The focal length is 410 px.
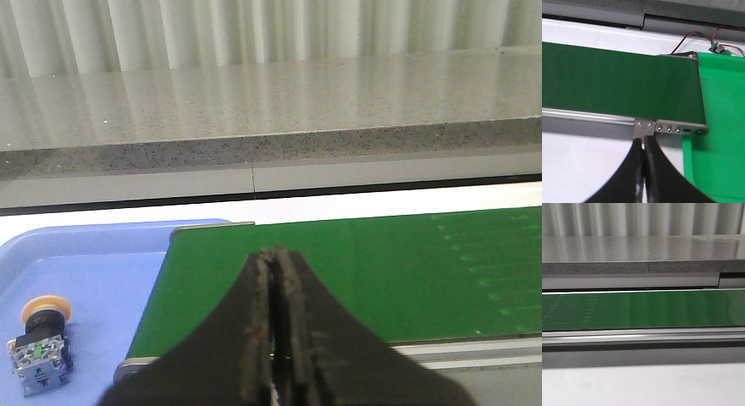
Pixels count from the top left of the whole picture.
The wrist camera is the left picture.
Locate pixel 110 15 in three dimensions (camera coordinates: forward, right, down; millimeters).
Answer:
(1019, -392, -411)

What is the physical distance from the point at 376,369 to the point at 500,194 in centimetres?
56.9

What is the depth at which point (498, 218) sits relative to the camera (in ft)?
1.207

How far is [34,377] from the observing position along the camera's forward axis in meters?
0.311

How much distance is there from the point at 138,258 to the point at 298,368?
0.428m

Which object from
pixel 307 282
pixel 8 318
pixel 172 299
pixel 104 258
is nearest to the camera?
pixel 307 282

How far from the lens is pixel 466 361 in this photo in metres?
0.252

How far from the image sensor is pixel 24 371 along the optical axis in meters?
0.307

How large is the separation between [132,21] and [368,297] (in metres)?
0.970

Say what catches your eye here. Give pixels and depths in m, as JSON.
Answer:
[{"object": "green belt", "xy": [355, 271], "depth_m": 0.315}, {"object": "button", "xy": [39, 343], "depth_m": 0.321}, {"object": "blue tray", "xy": [103, 280], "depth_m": 0.434}]

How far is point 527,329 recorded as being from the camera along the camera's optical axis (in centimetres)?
25.2

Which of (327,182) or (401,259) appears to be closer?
(401,259)

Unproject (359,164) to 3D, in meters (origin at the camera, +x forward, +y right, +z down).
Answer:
(0.576, 0.122, -0.027)

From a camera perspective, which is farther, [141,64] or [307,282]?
[141,64]

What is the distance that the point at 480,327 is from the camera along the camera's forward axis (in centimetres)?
25.6

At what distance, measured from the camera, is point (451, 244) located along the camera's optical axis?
338mm

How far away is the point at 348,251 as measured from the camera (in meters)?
0.338

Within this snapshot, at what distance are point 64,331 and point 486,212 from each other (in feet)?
1.291
